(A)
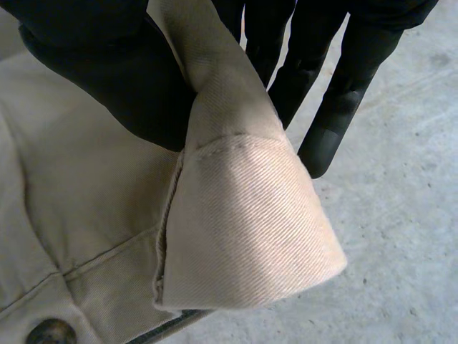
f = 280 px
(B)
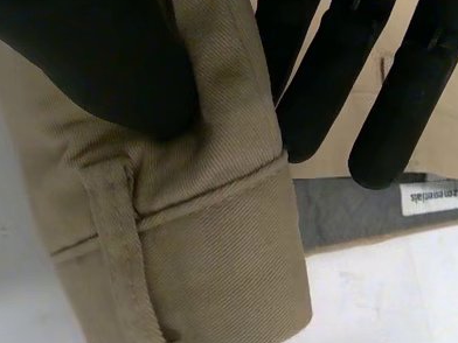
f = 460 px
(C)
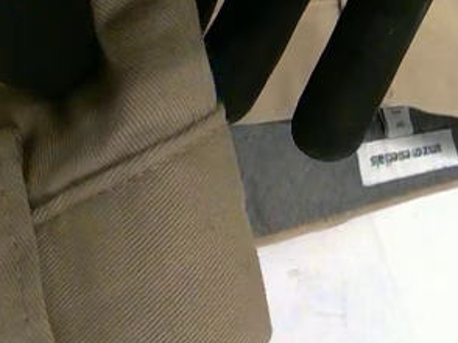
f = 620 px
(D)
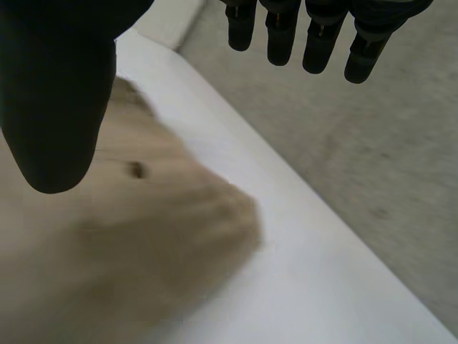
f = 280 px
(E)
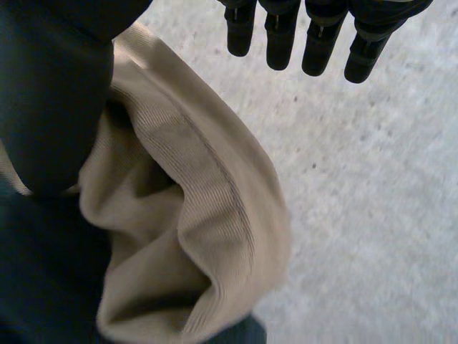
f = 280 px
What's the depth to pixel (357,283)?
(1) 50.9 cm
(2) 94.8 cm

(1)

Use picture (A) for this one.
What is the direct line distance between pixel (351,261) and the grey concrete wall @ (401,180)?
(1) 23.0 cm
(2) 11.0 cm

(1)

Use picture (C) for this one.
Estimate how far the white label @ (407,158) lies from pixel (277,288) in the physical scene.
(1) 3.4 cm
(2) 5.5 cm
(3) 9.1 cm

(3)

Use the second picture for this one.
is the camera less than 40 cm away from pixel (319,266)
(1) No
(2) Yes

(2)

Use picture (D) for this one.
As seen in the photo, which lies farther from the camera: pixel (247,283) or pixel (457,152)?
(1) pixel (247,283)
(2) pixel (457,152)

(2)

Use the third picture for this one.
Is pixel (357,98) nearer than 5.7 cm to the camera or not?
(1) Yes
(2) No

(2)

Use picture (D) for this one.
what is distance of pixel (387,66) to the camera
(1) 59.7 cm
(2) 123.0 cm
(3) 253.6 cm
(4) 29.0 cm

(1)

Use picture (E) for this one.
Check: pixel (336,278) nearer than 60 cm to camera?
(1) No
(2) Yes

(2)

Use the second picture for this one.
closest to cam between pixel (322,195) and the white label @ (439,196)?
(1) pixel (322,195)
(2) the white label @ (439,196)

(1)

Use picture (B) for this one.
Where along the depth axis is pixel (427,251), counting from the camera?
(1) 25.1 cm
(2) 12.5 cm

(1)

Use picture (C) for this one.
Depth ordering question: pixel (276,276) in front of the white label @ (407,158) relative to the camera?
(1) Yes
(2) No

(1)

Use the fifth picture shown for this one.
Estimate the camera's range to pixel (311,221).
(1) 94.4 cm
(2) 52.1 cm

(2)

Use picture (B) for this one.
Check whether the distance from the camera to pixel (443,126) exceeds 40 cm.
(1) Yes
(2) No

(2)

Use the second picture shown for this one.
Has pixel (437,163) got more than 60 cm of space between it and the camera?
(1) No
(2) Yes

(1)

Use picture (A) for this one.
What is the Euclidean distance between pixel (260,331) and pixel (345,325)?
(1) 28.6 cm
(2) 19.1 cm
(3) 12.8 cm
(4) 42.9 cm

(2)

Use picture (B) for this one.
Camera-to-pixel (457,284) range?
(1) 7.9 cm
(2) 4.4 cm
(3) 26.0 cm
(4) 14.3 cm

(3)

